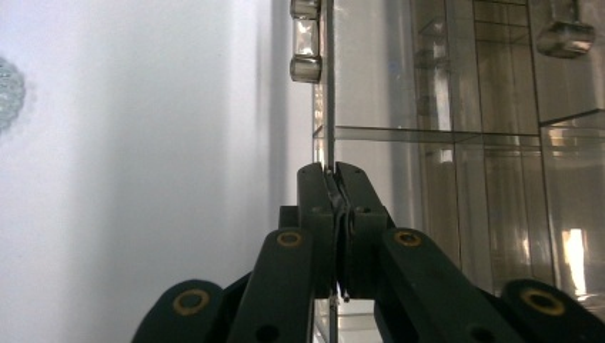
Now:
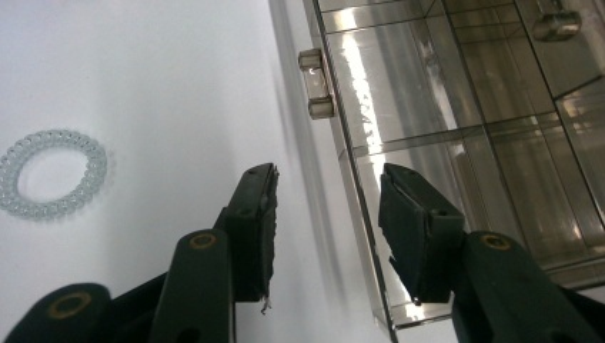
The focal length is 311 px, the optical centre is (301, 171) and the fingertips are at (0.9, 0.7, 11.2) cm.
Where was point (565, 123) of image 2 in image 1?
[545, 150]
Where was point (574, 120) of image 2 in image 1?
[555, 149]
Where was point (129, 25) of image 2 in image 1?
out of view
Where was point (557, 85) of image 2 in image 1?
[547, 109]
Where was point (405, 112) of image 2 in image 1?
[397, 97]
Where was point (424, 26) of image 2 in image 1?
[442, 5]
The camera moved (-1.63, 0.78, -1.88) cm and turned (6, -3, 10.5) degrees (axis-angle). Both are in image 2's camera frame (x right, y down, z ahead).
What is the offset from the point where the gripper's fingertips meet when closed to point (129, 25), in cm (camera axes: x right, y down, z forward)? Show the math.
Match in image 1: out of view, so can't triangulate
Depth ≈ 19.4 cm
Right of the camera ≈ -10.9 cm
Down from the camera ≈ -9.2 cm
Offset = (right, down, depth) - fingertips = (-10.9, -9.2, 19.4) - (0.9, 0.7, 11.2) = (-11.8, -9.9, 8.2) cm
Would the fingertips close on that exact spot? no
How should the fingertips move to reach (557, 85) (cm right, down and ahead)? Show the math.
Match in image 1: (547, 109)
Lens distortion: small
Without the rotation = (547, 109) rotated by (-6, 3, -10.5) degrees = (555, 94)
Disparity in y = 94 - 85 = 9 px, too small to triangulate
Depth ≈ 12.2 cm
Right of the camera = (x - centre x) × depth / focal length = (557 - 301) × 12.2 / 311 = 10.0 cm
Down from the camera = (y - centre y) × depth / focal length = (85 - 171) × 12.2 / 311 = -3.4 cm
Offset = (right, down, depth) - fingertips = (10.0, -3.4, 12.2) - (0.9, 0.7, 11.2) = (9.1, -4.1, 1.0) cm
Would the fingertips close on that exact spot? no
